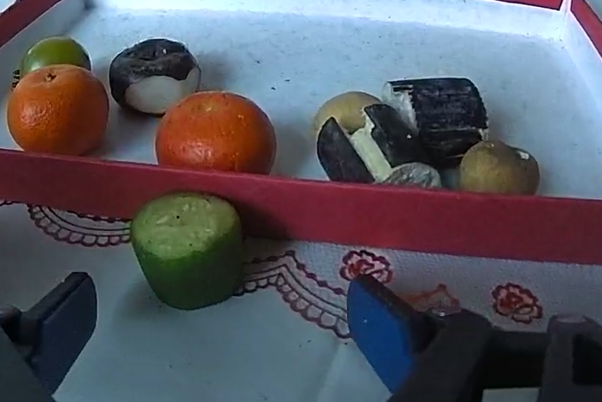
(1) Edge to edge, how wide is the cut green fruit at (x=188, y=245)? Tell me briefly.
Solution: Something like 3.1cm.
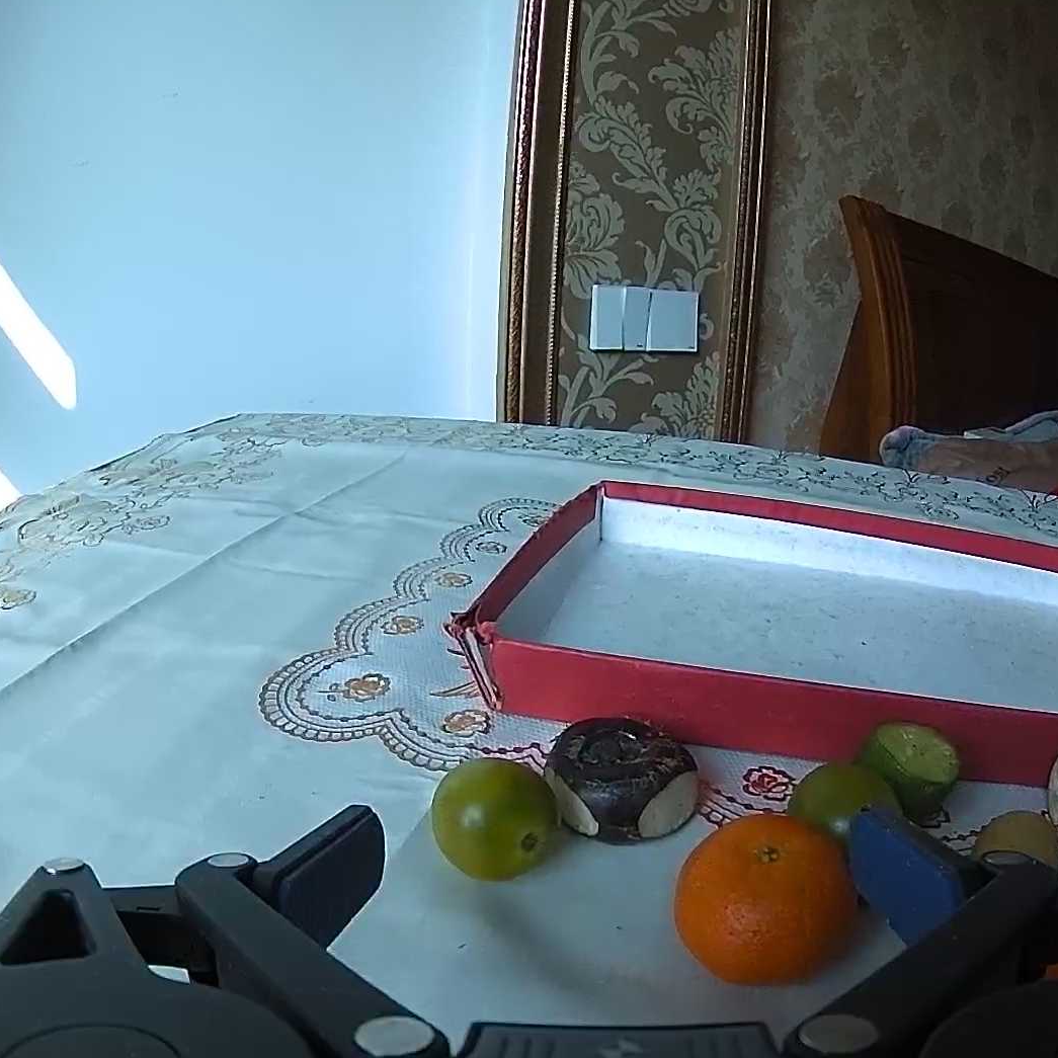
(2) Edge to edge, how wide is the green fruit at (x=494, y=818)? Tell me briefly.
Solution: Something like 3.3cm.
